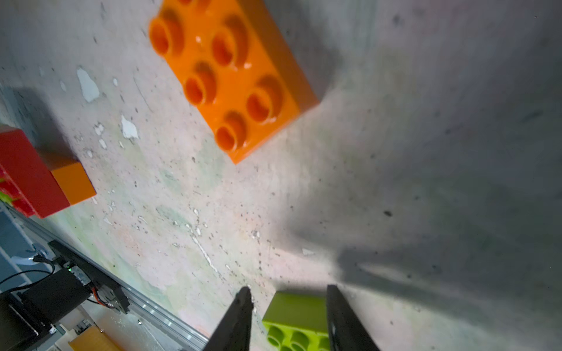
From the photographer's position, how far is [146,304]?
0.286 meters

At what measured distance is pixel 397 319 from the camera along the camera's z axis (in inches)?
3.71

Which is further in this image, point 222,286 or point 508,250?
point 222,286

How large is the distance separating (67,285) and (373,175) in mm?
456

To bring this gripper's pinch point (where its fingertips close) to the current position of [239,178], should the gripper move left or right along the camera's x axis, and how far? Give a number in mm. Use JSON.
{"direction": "left", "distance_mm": 23}

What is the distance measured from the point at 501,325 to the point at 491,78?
8.4cm

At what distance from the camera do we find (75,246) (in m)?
0.329

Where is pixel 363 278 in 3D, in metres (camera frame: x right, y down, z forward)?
(0.038, 0.043, 0.093)

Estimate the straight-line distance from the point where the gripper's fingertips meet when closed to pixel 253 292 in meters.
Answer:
0.057

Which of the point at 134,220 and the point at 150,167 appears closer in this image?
the point at 150,167

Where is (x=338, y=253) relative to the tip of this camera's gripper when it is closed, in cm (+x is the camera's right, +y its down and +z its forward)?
(2.5, -1.8, -0.2)

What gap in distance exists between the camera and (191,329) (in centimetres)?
24.3

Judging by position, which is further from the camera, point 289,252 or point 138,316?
point 138,316

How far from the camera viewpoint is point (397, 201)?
0.071m

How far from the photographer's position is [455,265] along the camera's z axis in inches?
2.84

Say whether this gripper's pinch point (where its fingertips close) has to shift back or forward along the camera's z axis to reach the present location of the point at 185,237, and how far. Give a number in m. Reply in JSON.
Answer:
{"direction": "forward", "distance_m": 0.056}

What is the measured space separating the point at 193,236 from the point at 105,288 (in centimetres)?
29.3

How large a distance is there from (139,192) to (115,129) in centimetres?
4.6

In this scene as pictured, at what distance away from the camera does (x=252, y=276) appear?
133 millimetres

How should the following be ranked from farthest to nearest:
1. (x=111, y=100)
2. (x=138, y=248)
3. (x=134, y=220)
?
1. (x=138, y=248)
2. (x=134, y=220)
3. (x=111, y=100)

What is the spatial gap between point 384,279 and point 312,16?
0.099m

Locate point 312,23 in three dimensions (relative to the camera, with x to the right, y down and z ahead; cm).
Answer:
(0.9, -4.5, 6.1)

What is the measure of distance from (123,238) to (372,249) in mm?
249

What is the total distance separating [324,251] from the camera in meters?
0.097

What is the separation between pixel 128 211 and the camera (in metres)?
0.178

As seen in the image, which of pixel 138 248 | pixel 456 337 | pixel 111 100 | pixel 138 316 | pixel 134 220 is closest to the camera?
pixel 456 337

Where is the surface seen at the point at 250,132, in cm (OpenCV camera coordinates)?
(-1.0, -1.4, 6.1)
